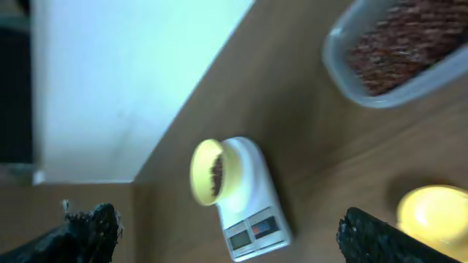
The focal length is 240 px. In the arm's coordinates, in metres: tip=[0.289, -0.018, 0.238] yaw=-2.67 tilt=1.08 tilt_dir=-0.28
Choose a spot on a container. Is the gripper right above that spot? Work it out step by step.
Container: at (366, 11)
Spot straight below the gripper: (422, 198)
Error right in the picture ≈ -0.011 m
Error up in the picture ≈ 0.193 m
Picture right, in the arm's axes = (cos(yaw), sin(yaw)) = (cos(-2.67), sin(-2.67)) = (-0.891, -0.454)
Picture up, in the arm's axes = (-sin(yaw), cos(yaw)) = (0.454, -0.891)
Move = error right × picture right + error up × picture up = -0.011 × (-0.891, -0.454) + 0.193 × (0.454, -0.891) = (0.097, -0.167) m
Target = tip + move = (0.289, -0.018) + (0.097, -0.167) = (0.386, -0.185) m
Length of the move = √(0.097² + (-0.167)²) = 0.193 m
Lined up (within 0.02 m)? 0.193 ≥ 0.02, so no
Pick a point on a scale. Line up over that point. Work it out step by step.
Scale: at (254, 223)
Spot straight below the gripper: (422, 198)
Error right in the picture ≈ -0.247 m
Error up in the picture ≈ -0.057 m
Picture right, in the arm's axes = (cos(yaw), sin(yaw)) = (cos(-2.67), sin(-2.67)) = (-0.891, -0.454)
Picture up, in the arm's axes = (-sin(yaw), cos(yaw)) = (0.454, -0.891)
Move = error right × picture right + error up × picture up = -0.247 × (-0.891, -0.454) + (-0.057) × (0.454, -0.891) = (0.194, 0.163) m
Target = tip + move = (0.289, -0.018) + (0.194, 0.163) = (0.483, 0.145) m
Length of the move = √(0.194² + 0.163²) = 0.253 m
Lined up before the move (within 0.02 m)? 0.253 ≥ 0.02, so no
